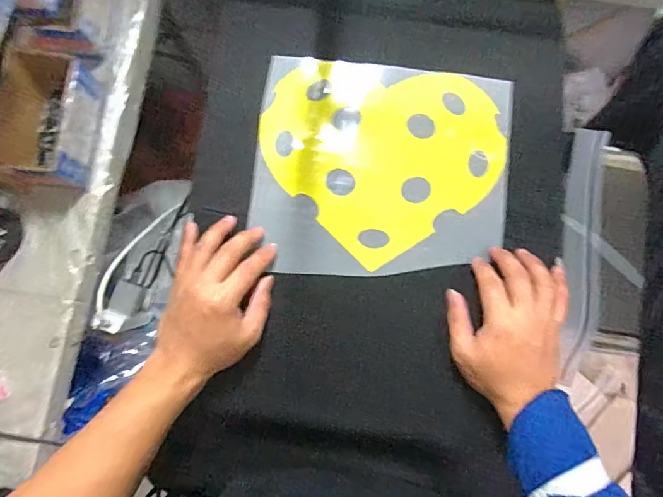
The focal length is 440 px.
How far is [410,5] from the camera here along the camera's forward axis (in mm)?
520

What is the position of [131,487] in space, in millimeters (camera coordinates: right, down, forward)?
(-168, 201, 374)

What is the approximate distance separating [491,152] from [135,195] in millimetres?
632

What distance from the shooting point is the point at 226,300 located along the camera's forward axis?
397 millimetres

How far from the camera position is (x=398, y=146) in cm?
48.8

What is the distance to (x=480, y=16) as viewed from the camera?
1.697 feet

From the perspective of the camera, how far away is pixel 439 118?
491 millimetres

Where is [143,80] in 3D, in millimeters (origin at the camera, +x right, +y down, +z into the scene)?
(-288, -259, 676)

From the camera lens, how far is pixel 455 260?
1.520 ft

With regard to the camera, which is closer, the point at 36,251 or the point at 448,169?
the point at 448,169

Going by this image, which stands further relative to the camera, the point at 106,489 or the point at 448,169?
the point at 448,169

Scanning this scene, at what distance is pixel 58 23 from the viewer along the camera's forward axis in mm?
610

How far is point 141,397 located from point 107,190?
360 millimetres

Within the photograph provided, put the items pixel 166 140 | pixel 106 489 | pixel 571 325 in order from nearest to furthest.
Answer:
pixel 106 489
pixel 571 325
pixel 166 140

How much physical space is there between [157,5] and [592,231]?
0.723 metres

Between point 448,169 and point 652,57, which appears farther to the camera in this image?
point 652,57

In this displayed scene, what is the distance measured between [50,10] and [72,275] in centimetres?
34.5

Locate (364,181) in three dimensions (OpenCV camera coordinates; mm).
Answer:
(37, -74, 479)

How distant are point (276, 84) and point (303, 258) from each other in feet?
0.659

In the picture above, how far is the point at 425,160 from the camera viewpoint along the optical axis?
1.593 feet

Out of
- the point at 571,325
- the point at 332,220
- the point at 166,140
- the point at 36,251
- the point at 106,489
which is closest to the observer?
the point at 106,489

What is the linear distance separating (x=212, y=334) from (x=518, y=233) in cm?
32.8

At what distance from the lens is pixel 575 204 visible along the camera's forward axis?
56.0 cm
